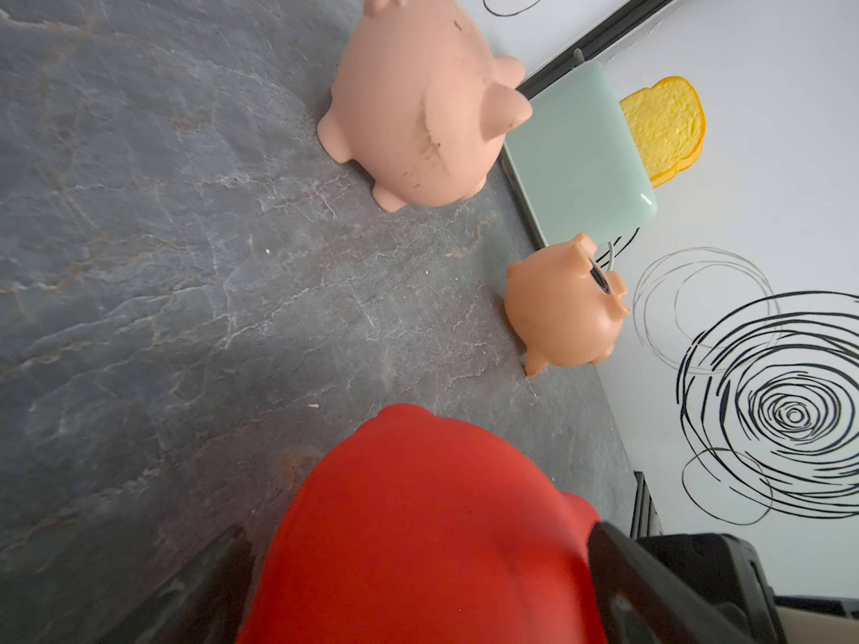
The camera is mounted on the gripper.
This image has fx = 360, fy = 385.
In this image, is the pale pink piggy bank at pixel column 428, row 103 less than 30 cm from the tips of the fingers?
yes
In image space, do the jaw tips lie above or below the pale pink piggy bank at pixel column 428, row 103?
below
